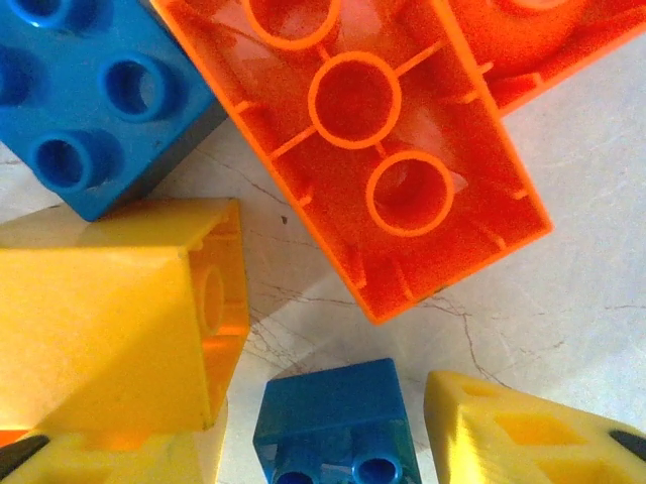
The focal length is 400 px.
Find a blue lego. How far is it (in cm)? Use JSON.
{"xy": [334, 413], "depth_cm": 8.1}
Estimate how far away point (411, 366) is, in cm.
9.4
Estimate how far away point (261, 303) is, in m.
0.090
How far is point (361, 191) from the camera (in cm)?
7.6
